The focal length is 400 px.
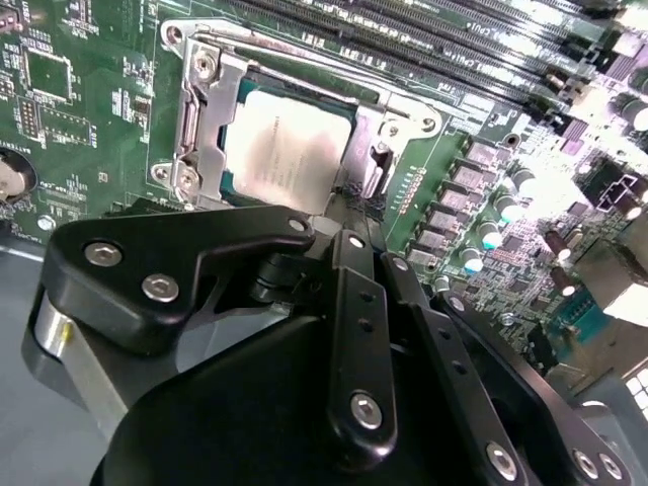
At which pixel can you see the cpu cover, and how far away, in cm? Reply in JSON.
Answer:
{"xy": [197, 112], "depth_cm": 14.7}

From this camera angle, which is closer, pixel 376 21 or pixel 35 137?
pixel 376 21

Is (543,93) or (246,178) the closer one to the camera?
(543,93)

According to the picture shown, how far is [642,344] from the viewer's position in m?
0.16

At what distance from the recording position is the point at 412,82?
0.14 m

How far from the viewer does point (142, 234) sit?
0.08m

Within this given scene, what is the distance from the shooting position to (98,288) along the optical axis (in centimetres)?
6.6

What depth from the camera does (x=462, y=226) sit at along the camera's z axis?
17.2cm

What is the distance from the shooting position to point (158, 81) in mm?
146

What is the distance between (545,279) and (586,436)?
0.12 meters

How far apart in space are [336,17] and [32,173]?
14.5 centimetres

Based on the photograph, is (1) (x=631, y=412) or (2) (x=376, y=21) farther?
(1) (x=631, y=412)

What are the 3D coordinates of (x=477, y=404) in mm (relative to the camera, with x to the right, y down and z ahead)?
(29, 30, 74)

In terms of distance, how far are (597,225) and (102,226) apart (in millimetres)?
181

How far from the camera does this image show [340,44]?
0.433 feet

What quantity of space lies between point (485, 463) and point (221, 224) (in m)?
0.07

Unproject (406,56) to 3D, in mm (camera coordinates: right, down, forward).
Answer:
(28, -61, 133)

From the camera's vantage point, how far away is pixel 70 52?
0.14 m
